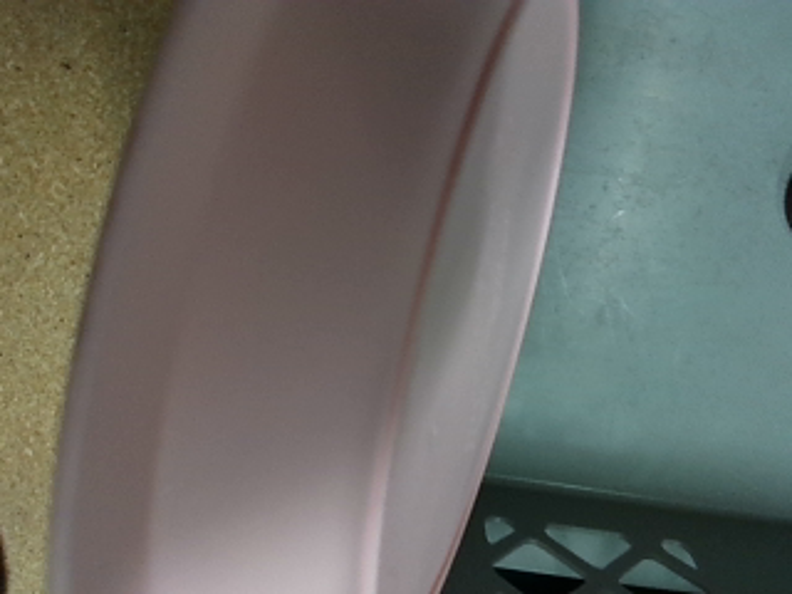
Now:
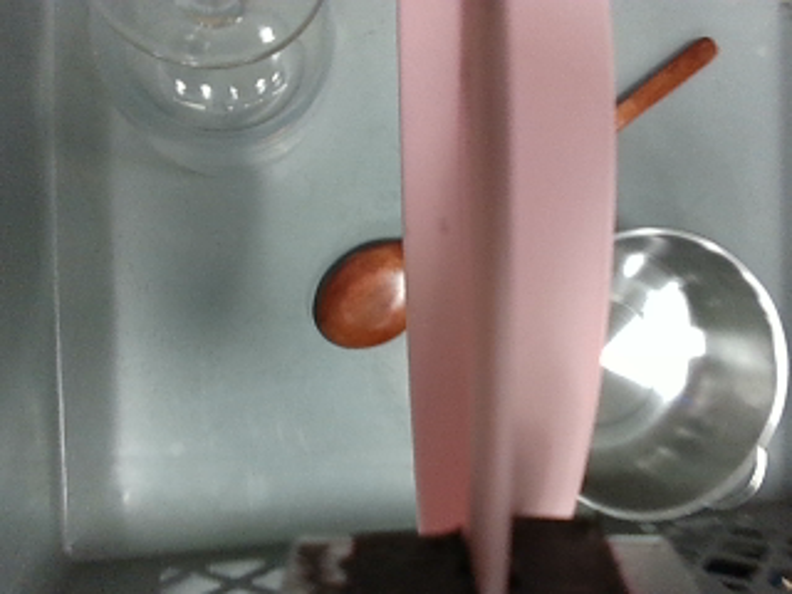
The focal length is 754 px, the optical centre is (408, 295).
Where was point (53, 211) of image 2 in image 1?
out of view
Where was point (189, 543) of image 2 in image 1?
[512, 475]
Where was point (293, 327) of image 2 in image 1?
[750, 206]
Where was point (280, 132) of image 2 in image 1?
out of view
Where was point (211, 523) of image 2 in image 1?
[547, 457]
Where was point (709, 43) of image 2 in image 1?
out of view
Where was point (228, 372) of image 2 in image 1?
[628, 257]
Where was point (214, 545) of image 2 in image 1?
[544, 485]
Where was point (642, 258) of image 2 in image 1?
out of view
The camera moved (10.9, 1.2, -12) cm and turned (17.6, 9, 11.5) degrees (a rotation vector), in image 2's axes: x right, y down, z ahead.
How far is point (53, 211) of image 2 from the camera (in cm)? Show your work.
In image 1: out of view, so can't triangulate
Depth ≈ 31.4 cm
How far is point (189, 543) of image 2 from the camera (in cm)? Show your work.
In image 1: (512, 475)
Lens distortion: small
Corrected for the turn = (512, 475) rotated by (-17.6, -9, -11.5) degrees = (461, 726)
Parallax in x = 461 - 189 = 272 px
Pixels from centre = 461 - 408 = 53 px
Depth = (focal length · move right - pixels from centre · move ahead) / parallax = (754 · 10.9 - 53 · (-12)) / 272 = (8218.6 - (-636)) / 272 = 8854.6 / 272 = 32.6 cm
